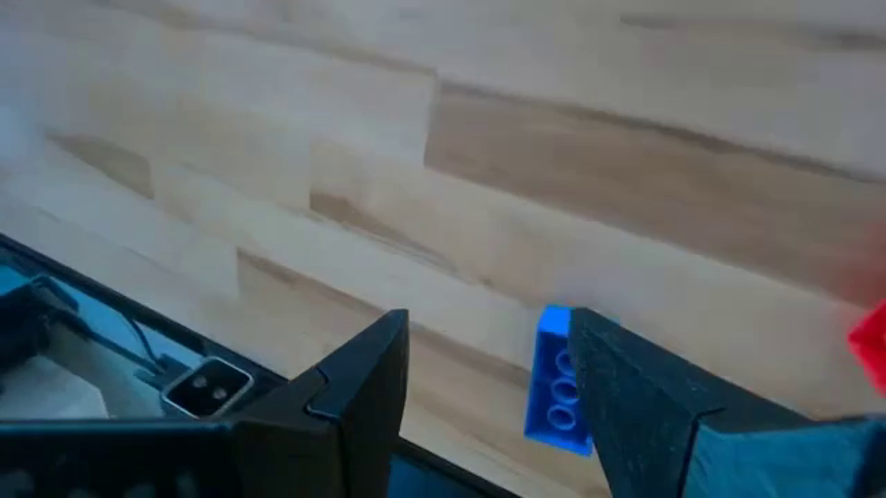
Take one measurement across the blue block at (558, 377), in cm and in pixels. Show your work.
Physical size ≈ 6.7 cm
Edges: (558, 306), (558, 447)
Size in pixels = 447 - 306 = 141 px
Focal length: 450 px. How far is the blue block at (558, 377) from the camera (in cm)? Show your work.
Depth = focal length · physical size / size in pixels = 450 · 6.7 / 141 = 21.4 cm
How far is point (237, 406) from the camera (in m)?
0.29
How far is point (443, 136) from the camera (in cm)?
20.1
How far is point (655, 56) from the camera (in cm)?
15.8
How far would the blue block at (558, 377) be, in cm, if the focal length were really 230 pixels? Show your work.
Depth = focal length · physical size / size in pixels = 230 · 6.7 / 141 = 10.9 cm
